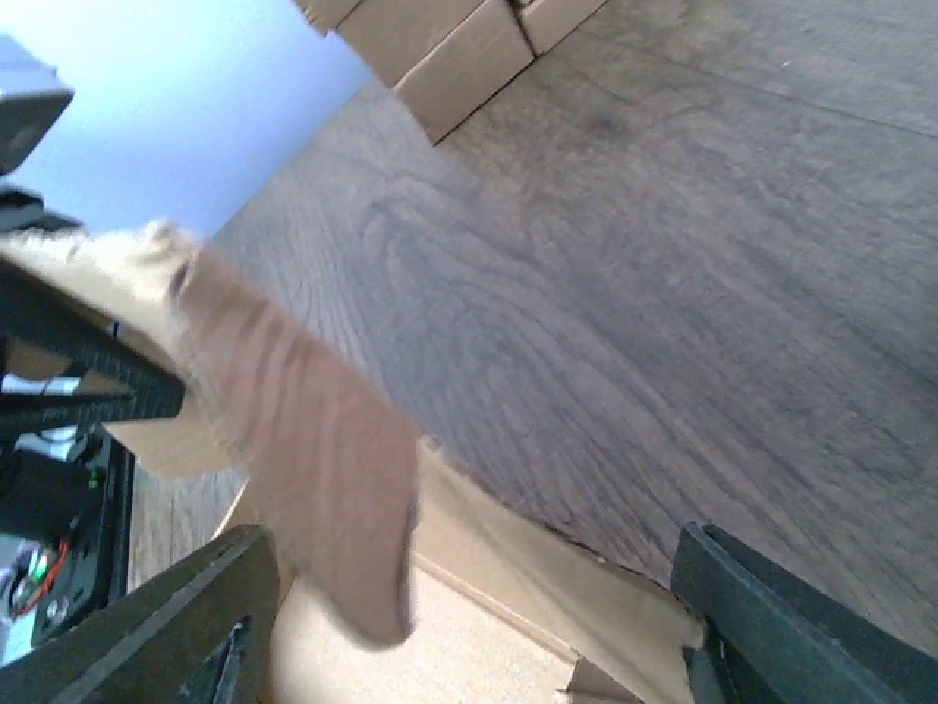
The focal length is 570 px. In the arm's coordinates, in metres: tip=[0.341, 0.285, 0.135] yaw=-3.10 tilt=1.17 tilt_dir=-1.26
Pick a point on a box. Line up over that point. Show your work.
Box: at (487, 52)
Where the gripper would land: (682, 664)
Gap right in the picture ≈ -0.042 m
Gap up in the picture ≈ 0.371 m
Picture right, in the arm's axes = (cos(yaw), sin(yaw)) = (cos(-3.10), sin(-3.10)) = (-0.999, -0.042)
Picture up, in the arm's axes = (-sin(yaw), cos(yaw)) = (0.042, -0.999)
Move = gap right * picture right + gap up * picture up = -0.042 * (-0.999, -0.042) + 0.371 * (0.042, -0.999) = (0.058, -0.369) m
Target = tip + move = (0.341, 0.285) + (0.058, -0.369) = (0.399, -0.084) m
Distance to move = sqrt(0.058^2 + (-0.369)^2) = 0.374 m
Lined up already (within 0.02 m)? 0.374 >= 0.02, so no
